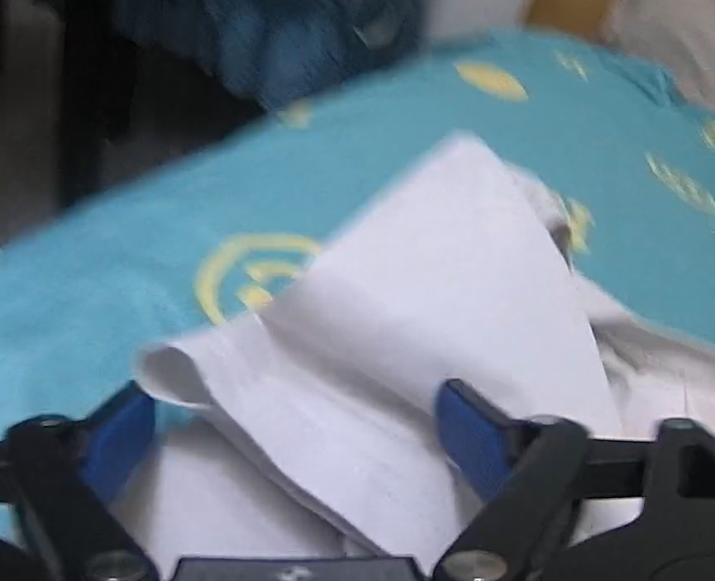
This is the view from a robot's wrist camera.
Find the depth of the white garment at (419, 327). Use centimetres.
15.9 centimetres

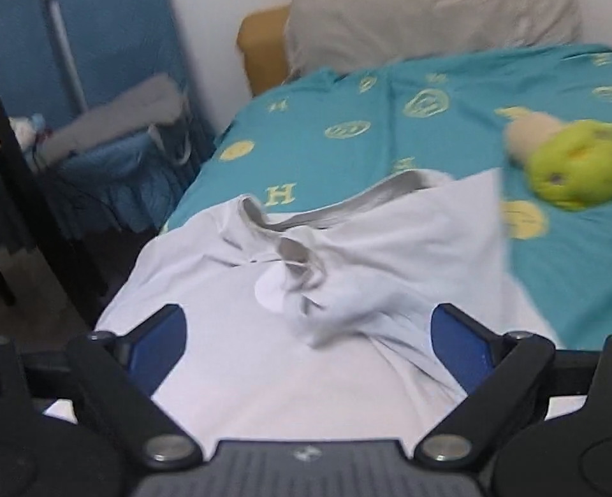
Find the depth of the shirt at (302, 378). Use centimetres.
38.0 centimetres

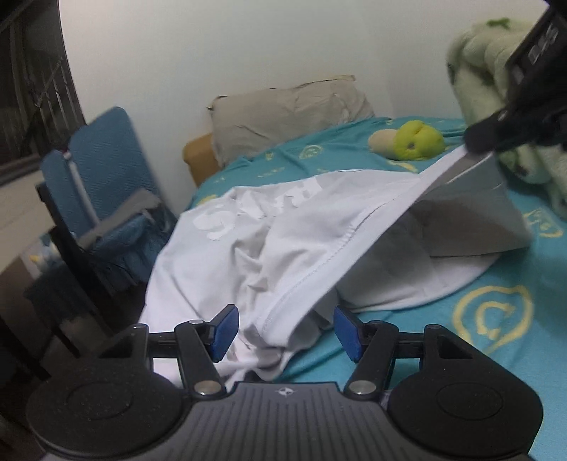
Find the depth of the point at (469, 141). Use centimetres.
7.7 centimetres

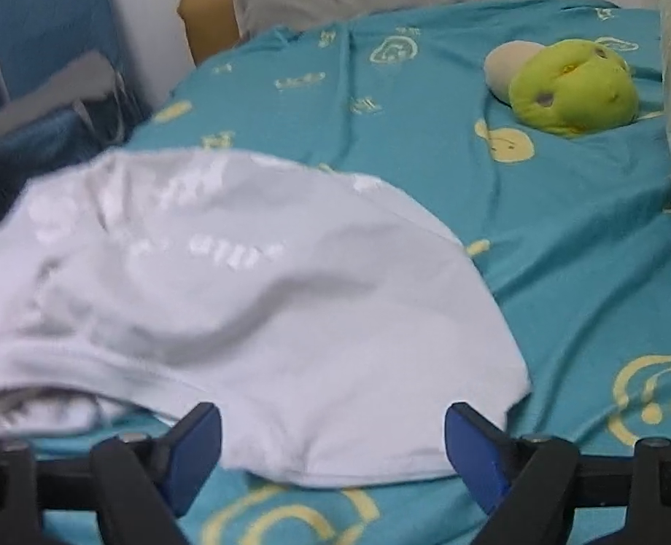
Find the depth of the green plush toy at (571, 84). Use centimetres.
45.0 centimetres

